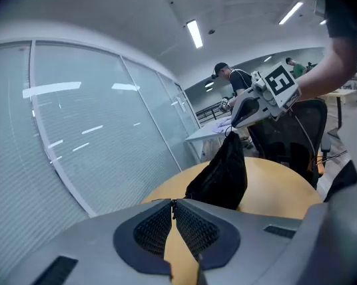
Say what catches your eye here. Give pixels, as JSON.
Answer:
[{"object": "bag", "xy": [222, 173]}, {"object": "person", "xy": [232, 80]}]

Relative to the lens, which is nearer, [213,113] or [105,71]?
[105,71]

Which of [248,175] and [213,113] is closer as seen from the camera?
[248,175]

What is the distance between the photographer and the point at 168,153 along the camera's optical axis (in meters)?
1.341

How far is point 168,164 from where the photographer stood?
1.234m

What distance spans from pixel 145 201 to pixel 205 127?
1.915m

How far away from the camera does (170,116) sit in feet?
6.077

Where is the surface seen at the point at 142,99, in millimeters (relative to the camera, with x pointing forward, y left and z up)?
(1231, 460, 578)

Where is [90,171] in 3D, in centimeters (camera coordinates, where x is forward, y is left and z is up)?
(46.4, 53.1, -16.7)

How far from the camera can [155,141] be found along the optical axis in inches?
46.07

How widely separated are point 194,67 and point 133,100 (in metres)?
3.646

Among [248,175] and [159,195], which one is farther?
[159,195]

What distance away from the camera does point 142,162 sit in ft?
2.896

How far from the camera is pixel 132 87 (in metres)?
1.112

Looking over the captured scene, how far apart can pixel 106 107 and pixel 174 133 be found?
1.145 metres

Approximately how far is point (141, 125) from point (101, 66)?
2.603ft

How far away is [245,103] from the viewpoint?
0.246m

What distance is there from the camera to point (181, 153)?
169.4 centimetres
